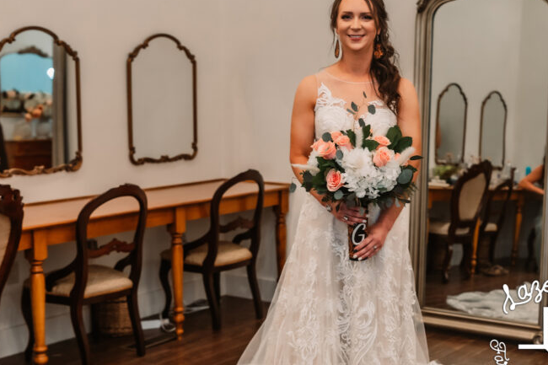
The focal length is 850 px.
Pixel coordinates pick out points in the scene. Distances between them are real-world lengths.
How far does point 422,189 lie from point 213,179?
1705 millimetres

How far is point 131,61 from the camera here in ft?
18.7

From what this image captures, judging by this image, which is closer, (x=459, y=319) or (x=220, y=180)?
(x=459, y=319)

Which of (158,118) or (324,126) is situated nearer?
(324,126)

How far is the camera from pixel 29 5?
5.07 meters

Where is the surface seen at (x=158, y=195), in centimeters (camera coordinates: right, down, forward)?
(-75, 8, 567)

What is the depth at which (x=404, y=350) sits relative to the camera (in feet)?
11.4

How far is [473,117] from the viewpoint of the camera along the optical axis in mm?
5161

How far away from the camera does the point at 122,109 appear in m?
5.70

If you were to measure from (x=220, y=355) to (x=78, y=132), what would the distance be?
1.63 metres

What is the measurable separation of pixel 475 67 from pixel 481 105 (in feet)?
0.80

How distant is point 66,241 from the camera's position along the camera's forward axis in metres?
4.61

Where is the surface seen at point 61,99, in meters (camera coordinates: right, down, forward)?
(-1.27, -0.50, 5.24)

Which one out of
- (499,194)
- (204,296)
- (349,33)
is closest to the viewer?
(349,33)

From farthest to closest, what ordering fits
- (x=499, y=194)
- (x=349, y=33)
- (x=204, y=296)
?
1. (x=204, y=296)
2. (x=499, y=194)
3. (x=349, y=33)

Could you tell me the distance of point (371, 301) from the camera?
3.39 m

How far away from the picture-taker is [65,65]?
17.3ft

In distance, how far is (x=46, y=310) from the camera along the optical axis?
525 cm

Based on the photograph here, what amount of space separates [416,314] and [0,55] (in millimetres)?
2808

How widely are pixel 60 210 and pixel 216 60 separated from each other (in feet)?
6.39

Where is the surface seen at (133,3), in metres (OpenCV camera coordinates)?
(-0.92, -1.17, 5.72)

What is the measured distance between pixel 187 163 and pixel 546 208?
2.58m

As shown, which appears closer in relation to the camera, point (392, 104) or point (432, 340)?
point (392, 104)
